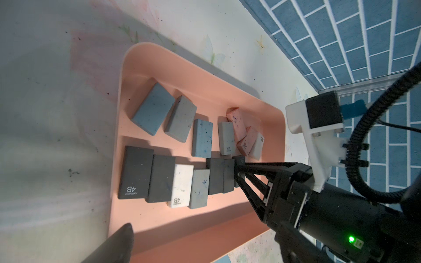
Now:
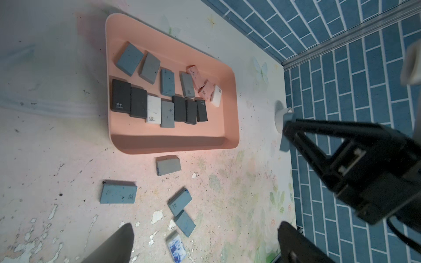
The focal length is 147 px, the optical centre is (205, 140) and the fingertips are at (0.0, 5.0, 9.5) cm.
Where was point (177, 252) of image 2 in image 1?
out of view
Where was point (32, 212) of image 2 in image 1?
out of view
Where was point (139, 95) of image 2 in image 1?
[164, 167]
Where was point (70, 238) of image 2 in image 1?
out of view
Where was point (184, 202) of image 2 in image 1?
out of view
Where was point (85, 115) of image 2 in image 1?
[66, 215]
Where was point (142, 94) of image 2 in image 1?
[169, 164]
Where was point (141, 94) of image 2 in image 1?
[168, 165]
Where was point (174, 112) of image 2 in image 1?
[209, 183]
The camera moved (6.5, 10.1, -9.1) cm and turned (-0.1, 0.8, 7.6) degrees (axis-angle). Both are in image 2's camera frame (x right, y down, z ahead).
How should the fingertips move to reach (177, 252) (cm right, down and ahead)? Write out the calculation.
Match in image 1: out of view, so can't triangulate
Depth ≈ 26.8 cm
Right of the camera ≈ -5.1 cm
Down from the camera ≈ 18.9 cm
From the fingertips = (right, down, depth) - fingertips = (-5.1, 18.9, 26.8) - (0.0, 5.0, 9.5) = (-5.1, 13.9, 17.3) cm
Between the fingers? no
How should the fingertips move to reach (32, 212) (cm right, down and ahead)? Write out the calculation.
Match in image 1: out of view, so can't triangulate
Depth ≈ 16.6 cm
Right of the camera ≈ -19.7 cm
Down from the camera ≈ 7.5 cm
From the fingertips = (right, down, depth) - fingertips = (-19.7, 7.5, 16.6) - (0.0, 5.0, 9.5) = (-19.7, 2.5, 7.1) cm
Between the fingers? no
